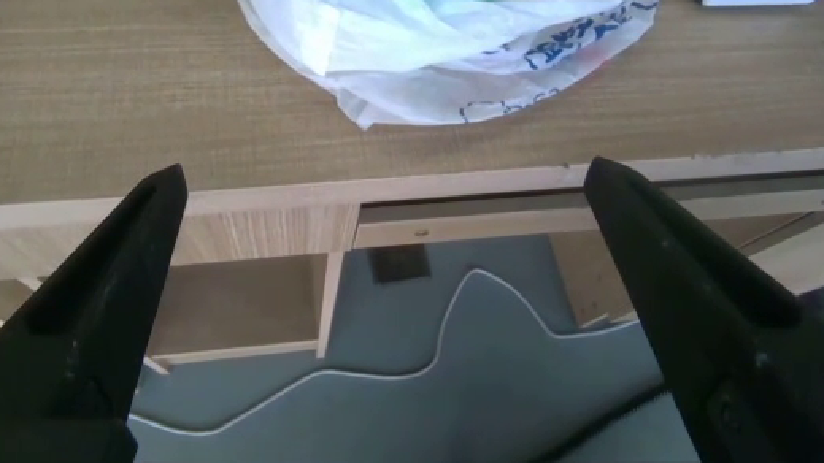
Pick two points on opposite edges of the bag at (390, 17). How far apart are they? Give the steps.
Physical size ≈ 27.2 cm
Endpoints: (246, 17), (653, 17)
Size in pixels = 653 - 246 = 407 px
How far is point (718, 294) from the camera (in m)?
0.084
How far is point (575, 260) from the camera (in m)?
1.006
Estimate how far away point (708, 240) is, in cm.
9.4
